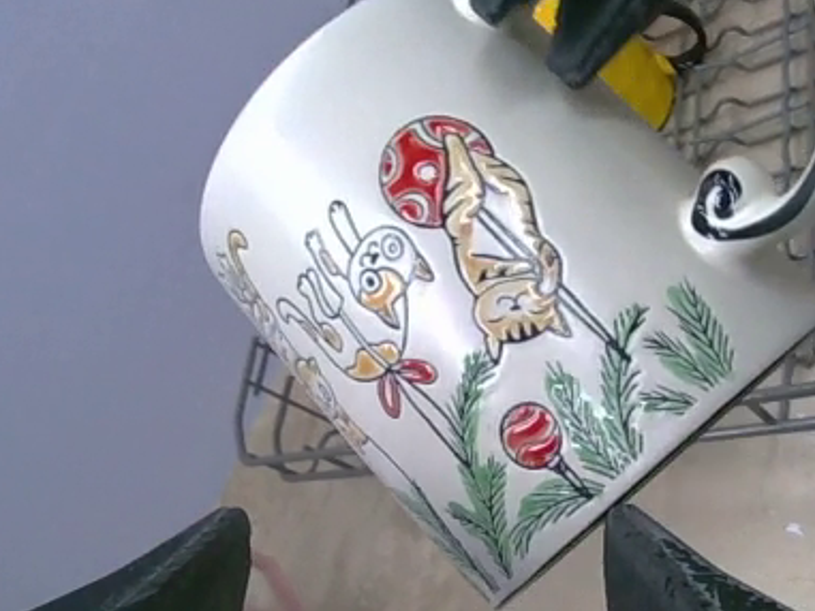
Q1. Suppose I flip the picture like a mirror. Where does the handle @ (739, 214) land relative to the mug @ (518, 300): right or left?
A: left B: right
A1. A

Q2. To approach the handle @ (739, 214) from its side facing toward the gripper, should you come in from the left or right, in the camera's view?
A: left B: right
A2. A

